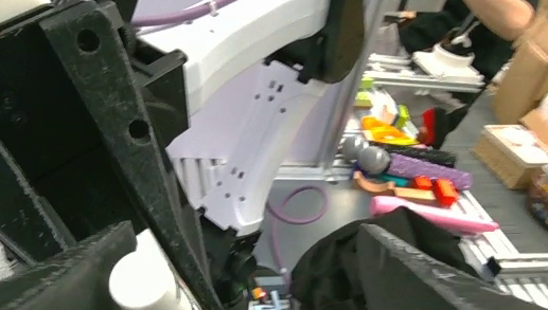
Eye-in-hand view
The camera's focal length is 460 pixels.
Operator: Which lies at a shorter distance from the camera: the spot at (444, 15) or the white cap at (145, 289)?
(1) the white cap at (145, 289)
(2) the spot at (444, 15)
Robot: (1)
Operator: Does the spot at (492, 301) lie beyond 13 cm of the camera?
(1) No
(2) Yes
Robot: (1)
